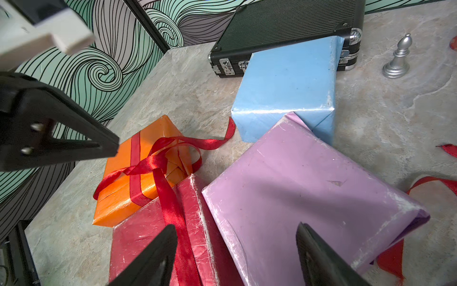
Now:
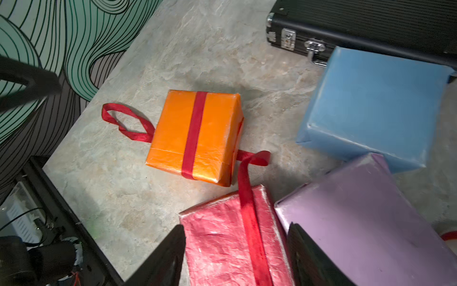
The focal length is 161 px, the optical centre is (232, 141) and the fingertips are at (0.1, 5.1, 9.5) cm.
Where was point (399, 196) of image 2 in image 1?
[314, 141]
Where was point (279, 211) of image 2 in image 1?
[204, 193]
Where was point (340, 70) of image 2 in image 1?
[255, 66]
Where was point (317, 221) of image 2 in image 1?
[239, 190]
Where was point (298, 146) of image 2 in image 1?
[247, 144]
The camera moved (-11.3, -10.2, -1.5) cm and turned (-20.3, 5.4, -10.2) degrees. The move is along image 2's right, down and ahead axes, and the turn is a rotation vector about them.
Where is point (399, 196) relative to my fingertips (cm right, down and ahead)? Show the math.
In image 1: (314, 141)
Lens distortion: small
With the camera's turn undone = (314, 141) rotated by (20.3, -5.4, 10.2) degrees = (303, 97)
Parallax in y = 97 - 196 = -99 px
Pixels from centre = 97 - 141 = -44 px
Depth = (focal length * move down - pixels from centre * move ahead) / parallax = (161 * (-10.2) - (-44) * (-1.5)) / (-99) = (-1642.2 - 66) / (-99) = -1708.2 / (-99) = 17.3 cm
Right of the camera: about 18.1 cm
Down from the camera: about 5.6 cm
Offset = (right, down, depth) - fingertips = (18.1, 5.6, 17.3) - (0.1, 5.1, 9.5) = (18.0, 0.5, 7.8) cm
If I closed now, would that point be between the fingertips? no
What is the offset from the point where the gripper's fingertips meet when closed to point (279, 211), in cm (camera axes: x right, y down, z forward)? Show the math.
In image 1: (204, 193)
Lens distortion: small
With the camera's turn undone = (204, 193) rotated by (20.3, -5.4, 10.2) degrees = (186, 128)
Parallax in x = 186 - 279 = -93 px
Pixels from centre = 186 - 232 = -46 px
Depth = (focal length * move right - pixels from centre * move ahead) / parallax = (161 * (-11.3) - (-46) * (-1.5)) / (-93) = (-1819.3 - 69) / (-93) = -1888.3 / (-93) = 20.3 cm
Right of the camera: about 5.9 cm
Down from the camera: about 8.2 cm
Offset = (right, down, depth) - fingertips = (5.9, 8.2, 20.3) - (0.1, 5.1, 9.5) = (5.8, 3.1, 10.8) cm
If I closed now, would that point be between the fingertips? no
